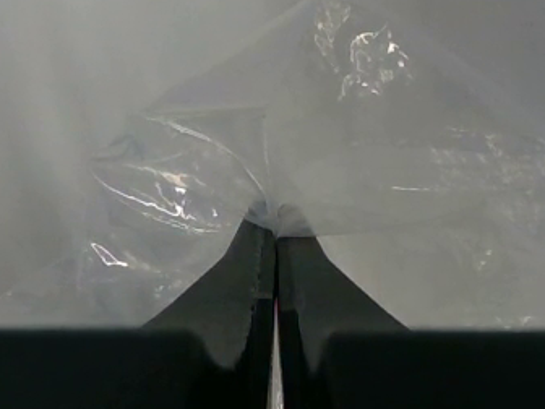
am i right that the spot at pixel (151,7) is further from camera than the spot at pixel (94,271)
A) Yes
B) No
B)
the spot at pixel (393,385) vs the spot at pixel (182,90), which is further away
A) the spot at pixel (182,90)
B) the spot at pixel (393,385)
A)
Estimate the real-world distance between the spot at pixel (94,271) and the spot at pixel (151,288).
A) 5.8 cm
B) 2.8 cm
B)
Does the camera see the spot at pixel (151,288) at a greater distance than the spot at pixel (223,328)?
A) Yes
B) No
A)
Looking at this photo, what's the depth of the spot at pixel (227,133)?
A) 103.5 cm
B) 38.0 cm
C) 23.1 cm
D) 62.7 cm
C)
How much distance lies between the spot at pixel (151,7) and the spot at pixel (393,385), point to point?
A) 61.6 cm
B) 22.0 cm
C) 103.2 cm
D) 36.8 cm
B)
